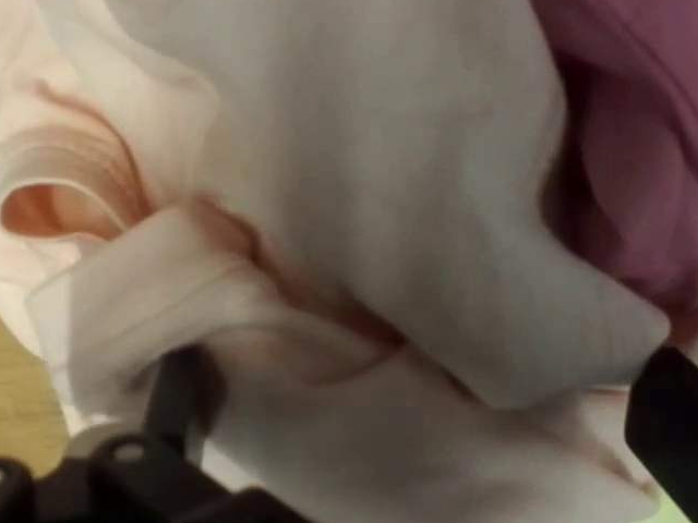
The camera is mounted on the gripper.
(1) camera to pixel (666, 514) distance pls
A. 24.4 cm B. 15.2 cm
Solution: A.
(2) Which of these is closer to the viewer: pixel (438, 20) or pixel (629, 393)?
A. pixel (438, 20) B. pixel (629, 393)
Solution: A.
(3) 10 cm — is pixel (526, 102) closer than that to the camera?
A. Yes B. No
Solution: B.
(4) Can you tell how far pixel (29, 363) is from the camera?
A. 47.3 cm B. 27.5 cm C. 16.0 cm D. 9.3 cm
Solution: B.
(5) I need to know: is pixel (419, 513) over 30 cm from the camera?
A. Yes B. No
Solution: B.
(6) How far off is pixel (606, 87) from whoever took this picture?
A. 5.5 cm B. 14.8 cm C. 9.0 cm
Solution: B.
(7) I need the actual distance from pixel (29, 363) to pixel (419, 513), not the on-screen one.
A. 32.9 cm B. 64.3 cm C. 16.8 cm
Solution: C.
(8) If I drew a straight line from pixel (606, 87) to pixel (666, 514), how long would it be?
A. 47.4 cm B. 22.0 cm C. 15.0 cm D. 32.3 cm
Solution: C.
